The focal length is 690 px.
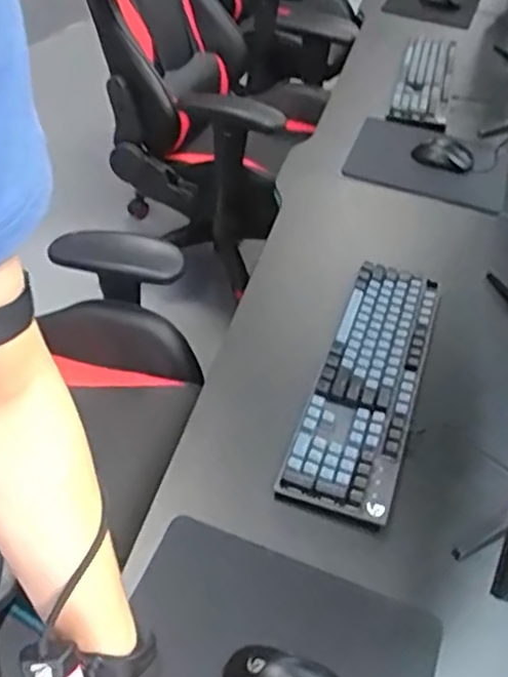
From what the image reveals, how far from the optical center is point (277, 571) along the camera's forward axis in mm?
728

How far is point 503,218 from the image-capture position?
1209mm

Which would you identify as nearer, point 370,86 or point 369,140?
point 369,140

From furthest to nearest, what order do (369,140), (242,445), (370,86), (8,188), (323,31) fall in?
(323,31) → (370,86) → (369,140) → (242,445) → (8,188)

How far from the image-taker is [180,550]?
0.739m

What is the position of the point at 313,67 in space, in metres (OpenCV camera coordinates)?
(0.178, -0.811, 2.053)

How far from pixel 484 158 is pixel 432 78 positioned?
0.319m

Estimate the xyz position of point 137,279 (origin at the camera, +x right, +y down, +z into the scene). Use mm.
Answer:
(-214, -108, 1259)

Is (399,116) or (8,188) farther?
(399,116)

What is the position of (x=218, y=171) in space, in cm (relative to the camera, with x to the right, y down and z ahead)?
(-8.5, -39.4, 162.7)

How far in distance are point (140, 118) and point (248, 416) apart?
840 millimetres

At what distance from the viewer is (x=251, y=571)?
73.0 centimetres

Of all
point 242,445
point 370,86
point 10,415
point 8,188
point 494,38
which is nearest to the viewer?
point 8,188

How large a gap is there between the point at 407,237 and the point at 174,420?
1.753 ft

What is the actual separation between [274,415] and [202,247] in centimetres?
97.7

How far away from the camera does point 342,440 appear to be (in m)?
0.831

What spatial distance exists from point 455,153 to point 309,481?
81.1 cm

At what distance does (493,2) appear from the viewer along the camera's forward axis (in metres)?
2.048

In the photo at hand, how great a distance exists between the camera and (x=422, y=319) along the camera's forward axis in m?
0.984

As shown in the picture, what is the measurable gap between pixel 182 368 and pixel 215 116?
0.628 m

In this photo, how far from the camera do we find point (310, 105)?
2056 mm

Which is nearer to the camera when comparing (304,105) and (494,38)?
(494,38)

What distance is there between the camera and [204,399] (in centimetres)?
125.4
